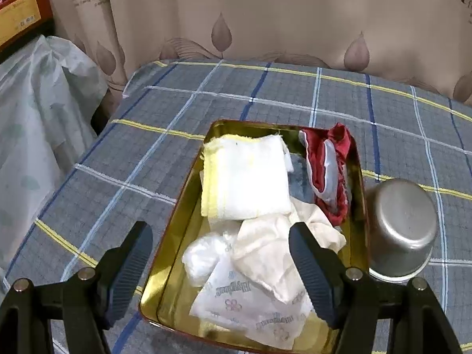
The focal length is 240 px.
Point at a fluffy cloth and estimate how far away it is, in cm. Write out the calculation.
Location: (247, 171)
Opposite edges: (203, 176), (287, 178)
Apparent size = sqrt((287 - 203)**2 + (178 - 176)**2) = 84 px
Real size ~ 6.7 cm
Distance = focal length * real size / apparent size = 240 * 6.7 / 84 = 19.1 cm
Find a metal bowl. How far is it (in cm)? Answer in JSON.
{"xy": [403, 216], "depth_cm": 18.7}
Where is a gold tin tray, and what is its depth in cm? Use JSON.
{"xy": [167, 298], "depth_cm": 19.9}
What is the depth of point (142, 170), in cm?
32.0
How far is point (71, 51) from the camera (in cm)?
62.0
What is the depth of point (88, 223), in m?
0.27
